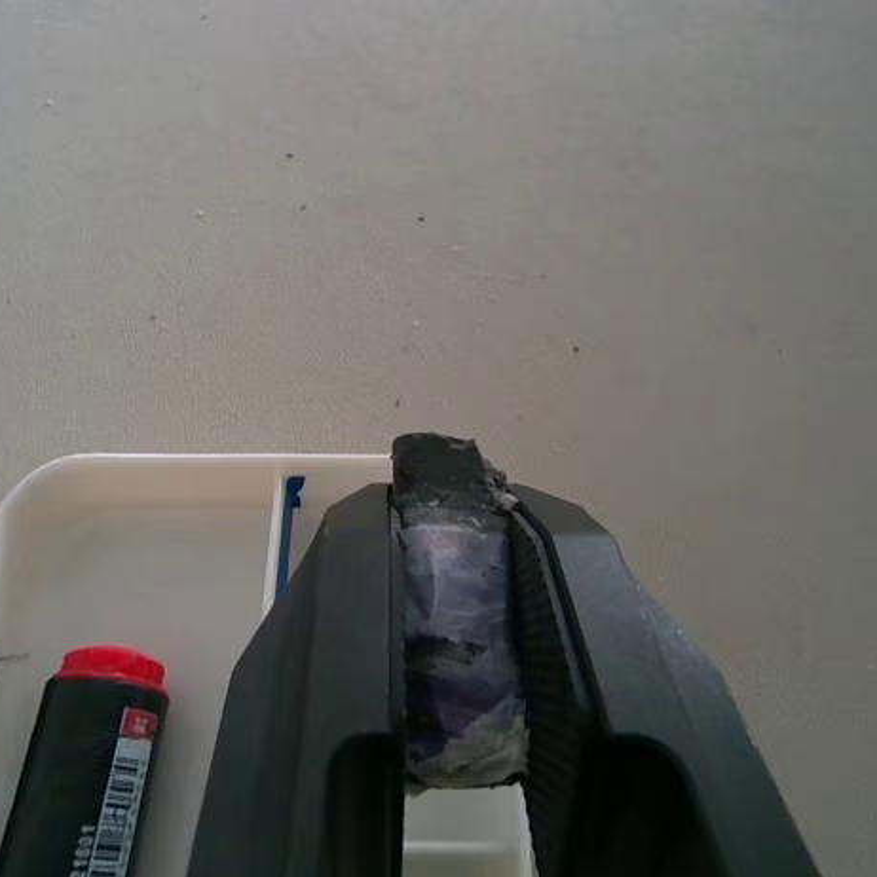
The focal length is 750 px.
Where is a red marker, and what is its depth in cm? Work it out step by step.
Location: (84, 762)
Edge pixels: (22, 771), (142, 799)
Span in the image = sqrt((142 - 22)**2 + (799 - 771)**2) = 123 px
Real span ~ 2.2 cm
Distance from the camera = focal length * real span / span in the image = 750 * 2.2 / 123 = 13.4 cm
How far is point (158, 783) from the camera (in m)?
0.147
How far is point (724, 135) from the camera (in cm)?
24.8
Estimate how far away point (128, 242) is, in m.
0.222
